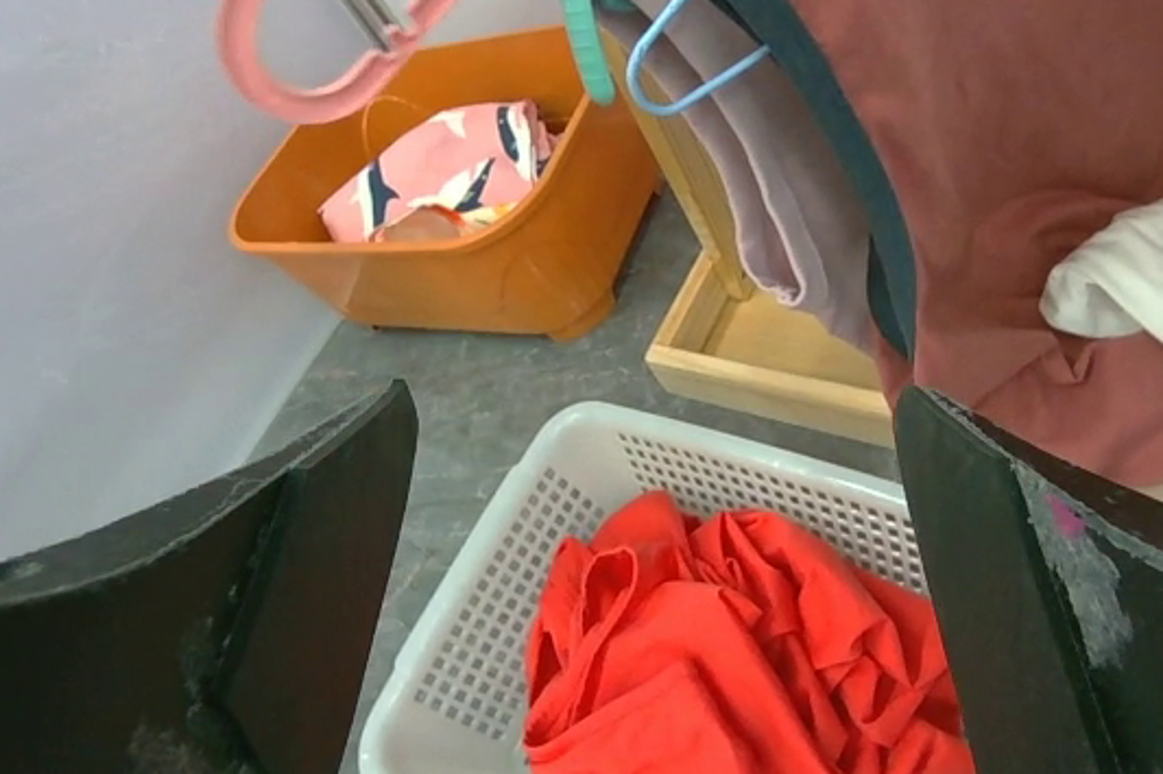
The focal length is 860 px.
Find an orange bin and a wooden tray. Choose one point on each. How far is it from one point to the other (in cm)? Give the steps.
Orange bin: at (535, 273), depth ≈ 70.1 cm
Wooden tray: at (769, 371), depth ≈ 61.1 cm
Gap in the image plane ≈ 19.4 cm
Depth gap = 70.1 - 61.1 = 9.0 cm
Distance = √(gap in the image plane² + depth gap²) = √(19.4² + 9.0²) = 21.4 cm
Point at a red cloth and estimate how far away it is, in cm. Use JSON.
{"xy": [721, 666], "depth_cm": 44.1}
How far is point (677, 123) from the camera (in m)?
0.600
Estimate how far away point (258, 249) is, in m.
0.769
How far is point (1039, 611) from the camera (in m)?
0.094
